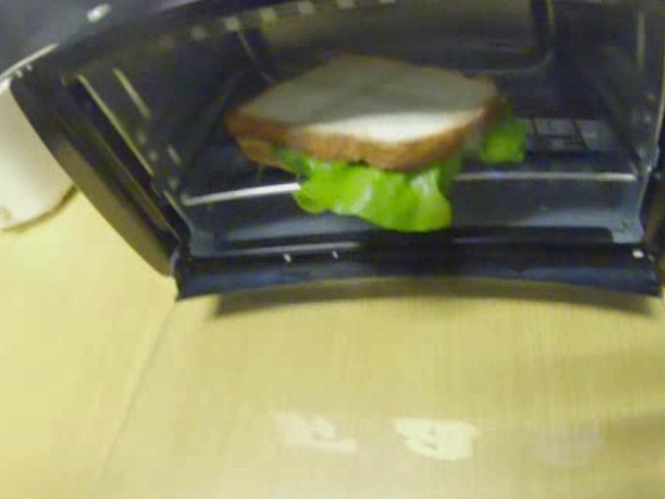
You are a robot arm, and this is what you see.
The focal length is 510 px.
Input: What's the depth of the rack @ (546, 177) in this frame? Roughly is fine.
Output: 9 inches
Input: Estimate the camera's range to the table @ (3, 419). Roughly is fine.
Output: 11 inches
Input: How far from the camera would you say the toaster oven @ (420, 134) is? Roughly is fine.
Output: 8 inches
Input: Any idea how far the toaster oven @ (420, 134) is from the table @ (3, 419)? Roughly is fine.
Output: 13 inches
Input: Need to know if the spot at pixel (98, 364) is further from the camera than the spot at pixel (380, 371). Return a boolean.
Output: True
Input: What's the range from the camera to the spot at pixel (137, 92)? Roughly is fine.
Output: 10 inches
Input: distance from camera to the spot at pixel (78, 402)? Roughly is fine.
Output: 11 inches
